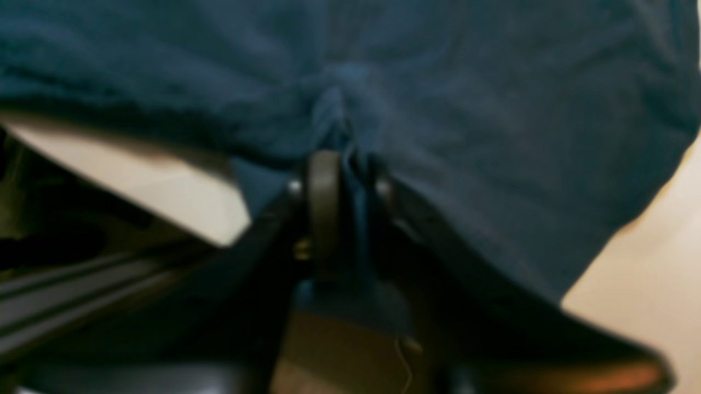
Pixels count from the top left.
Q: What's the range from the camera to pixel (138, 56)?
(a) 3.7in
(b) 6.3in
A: b
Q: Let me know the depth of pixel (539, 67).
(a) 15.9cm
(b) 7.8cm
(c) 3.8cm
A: a
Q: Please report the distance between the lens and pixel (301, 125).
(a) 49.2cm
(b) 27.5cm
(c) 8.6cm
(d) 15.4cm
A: d
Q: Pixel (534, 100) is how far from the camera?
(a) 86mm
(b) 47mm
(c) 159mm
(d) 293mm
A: c
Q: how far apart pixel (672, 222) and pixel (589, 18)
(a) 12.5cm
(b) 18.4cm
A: a
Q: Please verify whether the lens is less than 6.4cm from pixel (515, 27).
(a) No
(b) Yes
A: a
